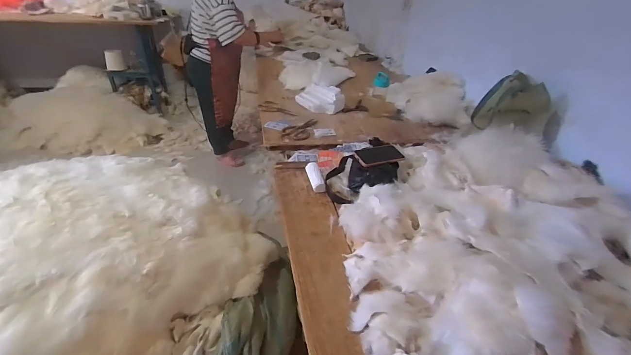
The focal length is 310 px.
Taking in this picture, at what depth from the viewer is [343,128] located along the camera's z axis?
1.340 metres

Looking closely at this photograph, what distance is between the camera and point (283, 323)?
1.140 metres

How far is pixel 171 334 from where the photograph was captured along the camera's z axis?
36.07 inches

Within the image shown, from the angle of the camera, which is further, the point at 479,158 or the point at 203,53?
the point at 203,53

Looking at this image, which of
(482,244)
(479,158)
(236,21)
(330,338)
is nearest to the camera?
(330,338)

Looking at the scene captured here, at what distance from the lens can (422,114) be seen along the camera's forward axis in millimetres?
1580

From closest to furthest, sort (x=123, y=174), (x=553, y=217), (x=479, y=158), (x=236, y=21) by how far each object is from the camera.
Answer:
1. (x=553, y=217)
2. (x=479, y=158)
3. (x=123, y=174)
4. (x=236, y=21)

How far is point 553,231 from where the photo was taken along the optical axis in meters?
0.725

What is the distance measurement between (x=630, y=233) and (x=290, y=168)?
971 mm

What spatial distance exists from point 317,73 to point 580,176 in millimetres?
1315

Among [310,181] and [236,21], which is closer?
[310,181]

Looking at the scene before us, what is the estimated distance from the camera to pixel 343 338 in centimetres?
58.9

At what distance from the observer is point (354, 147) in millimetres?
1210

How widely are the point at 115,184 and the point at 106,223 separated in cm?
20.0

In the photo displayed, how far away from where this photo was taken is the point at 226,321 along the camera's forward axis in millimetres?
925

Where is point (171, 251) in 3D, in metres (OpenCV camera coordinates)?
(-0.450, 0.232, 0.957)

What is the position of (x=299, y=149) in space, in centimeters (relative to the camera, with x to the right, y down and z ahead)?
(-6.2, -11.2, 121.1)

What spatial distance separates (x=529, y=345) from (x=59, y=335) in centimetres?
99.6

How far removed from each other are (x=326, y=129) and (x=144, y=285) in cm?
87.0

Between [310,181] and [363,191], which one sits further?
[310,181]

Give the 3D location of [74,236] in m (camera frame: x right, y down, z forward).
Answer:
(-0.689, 0.170, 0.877)

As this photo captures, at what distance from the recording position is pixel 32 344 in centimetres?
70.4

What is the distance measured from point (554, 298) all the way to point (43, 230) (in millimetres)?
1240
